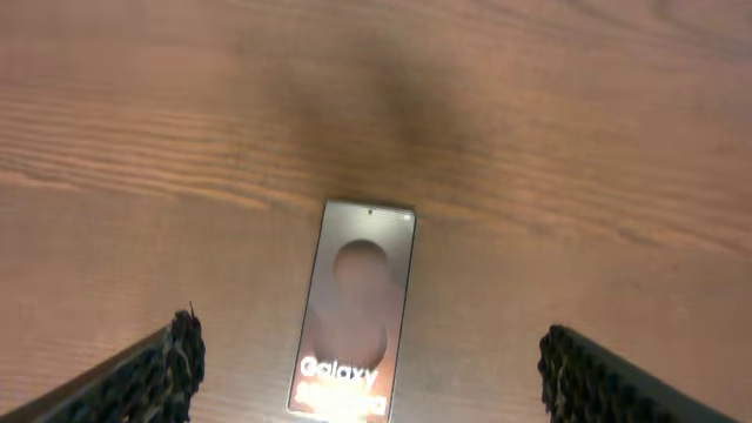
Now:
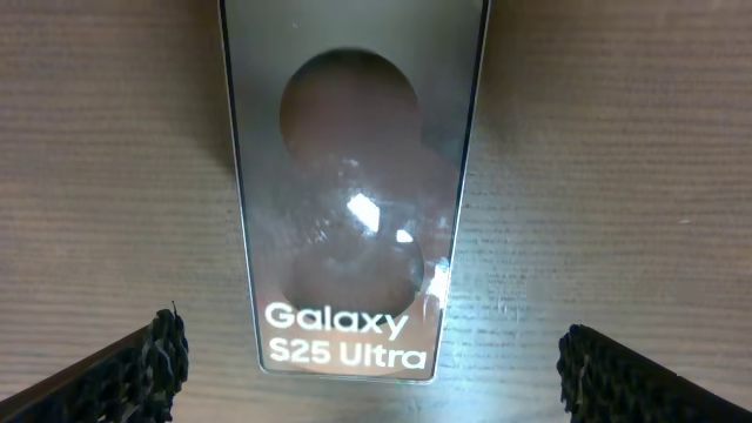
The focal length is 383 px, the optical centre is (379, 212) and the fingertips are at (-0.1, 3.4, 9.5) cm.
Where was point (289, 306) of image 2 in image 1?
[315, 360]
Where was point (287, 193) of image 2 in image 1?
[329, 296]
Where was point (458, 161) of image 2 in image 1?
[404, 286]
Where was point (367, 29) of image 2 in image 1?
[371, 232]
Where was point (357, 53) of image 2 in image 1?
[367, 241]
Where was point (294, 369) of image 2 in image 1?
[306, 409]
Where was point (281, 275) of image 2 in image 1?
[315, 339]
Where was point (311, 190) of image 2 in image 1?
[341, 298]
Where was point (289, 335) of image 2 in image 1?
[310, 381]
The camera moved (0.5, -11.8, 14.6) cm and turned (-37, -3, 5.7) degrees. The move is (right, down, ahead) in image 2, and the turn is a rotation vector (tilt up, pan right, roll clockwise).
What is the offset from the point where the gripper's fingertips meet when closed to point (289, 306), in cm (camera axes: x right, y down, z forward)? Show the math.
Same point in image 1: (315, 360)
Lens distortion: small
With the camera's turn undone = (315, 360) rotated by (37, 3, -5.7) degrees = (340, 108)
Disparity in y = 108 − 306 = -198 px
Pixels from centre = 108 − 212 = -104 px
Depth = (focal length × move down − pixels from centre × move ahead) ÷ disparity = (383 × (-11.8) − (-104) × 14.6) ÷ (-198) = (-4519.4 − (-1518.4)) ÷ (-198) = -3001 ÷ (-198) = 15.2 cm
Right of the camera = (x − centre x) × depth ÷ focal length = (289 − 379) × 15.2 ÷ 383 = -3.6 cm
Down from the camera = (y − centre y) × depth ÷ focal length = (306 − 212) × 15.2 ÷ 383 = 3.7 cm
Offset = (right, down, depth) − fingertips = (-3.6, 3.7, 15.2) − (-0.1, 3.4, 9.5) = (-3.5, 0.3, 5.7) cm
If I closed now, would that point be between the fingertips? no
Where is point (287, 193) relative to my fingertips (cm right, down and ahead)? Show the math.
Same point in image 1: (329, 296)
Lens distortion: small
With the camera's turn undone = (329, 296) rotated by (37, 3, -5.7) degrees = (343, 41)
Disparity in y = 41 − 193 = -152 px
Pixels from centre = 41 − 212 = -171 px
Depth = (focal length × move down − pixels from centre × move ahead) ÷ disparity = (383 × (-11.8) − (-171) × 14.6) ÷ (-152) = (-4519.4 − (-2496.6)) ÷ (-152) = -2022.8 ÷ (-152) = 13.3 cm
Right of the camera = (x − centre x) × depth ÷ focal length = (287 − 379) × 13.3 ÷ 383 = -3.2 cm
Down from the camera = (y − centre y) × depth ÷ focal length = (193 − 212) × 13.3 ÷ 383 = -0.7 cm
Offset = (right, down, depth) − fingertips = (-3.2, -0.7, 13.3) − (-0.1, 3.4, 9.5) = (-3.1, -4.1, 3.8) cm
If I closed now, would that point be between the fingertips? no
